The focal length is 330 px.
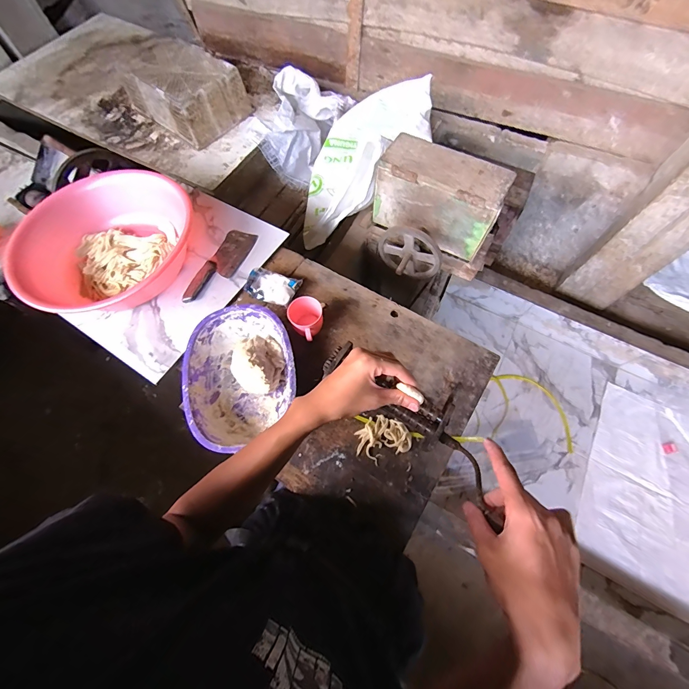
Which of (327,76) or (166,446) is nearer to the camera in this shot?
(166,446)

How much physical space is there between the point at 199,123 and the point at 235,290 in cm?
99.9

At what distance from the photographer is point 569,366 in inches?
63.30

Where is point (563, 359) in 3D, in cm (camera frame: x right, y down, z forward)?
(107.5, 7.4, 162.2)

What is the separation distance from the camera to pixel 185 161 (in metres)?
1.338

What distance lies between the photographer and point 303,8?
1431mm

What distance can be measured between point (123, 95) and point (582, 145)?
6.740ft

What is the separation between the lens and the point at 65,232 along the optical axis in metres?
0.831

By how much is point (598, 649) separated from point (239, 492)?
1568 millimetres

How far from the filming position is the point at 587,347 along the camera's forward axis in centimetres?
159.6

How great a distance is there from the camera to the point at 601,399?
1.540 meters

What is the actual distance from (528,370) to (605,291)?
0.561 m

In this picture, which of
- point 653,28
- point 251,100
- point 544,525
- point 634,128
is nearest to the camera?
point 544,525

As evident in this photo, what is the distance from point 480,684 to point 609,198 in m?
1.819

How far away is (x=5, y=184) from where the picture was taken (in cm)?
144.3

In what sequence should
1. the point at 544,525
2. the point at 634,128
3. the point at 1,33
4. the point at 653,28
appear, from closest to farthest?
the point at 544,525
the point at 653,28
the point at 634,128
the point at 1,33

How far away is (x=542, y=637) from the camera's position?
9.78 inches

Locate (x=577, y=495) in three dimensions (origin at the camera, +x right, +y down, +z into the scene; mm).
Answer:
(982, 636, 1388)

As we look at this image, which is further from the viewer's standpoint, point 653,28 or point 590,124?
point 590,124

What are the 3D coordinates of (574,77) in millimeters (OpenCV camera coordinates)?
(852, -989, 1221)

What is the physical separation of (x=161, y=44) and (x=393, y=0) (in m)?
1.008

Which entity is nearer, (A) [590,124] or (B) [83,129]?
(A) [590,124]

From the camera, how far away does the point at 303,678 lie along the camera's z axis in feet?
0.818
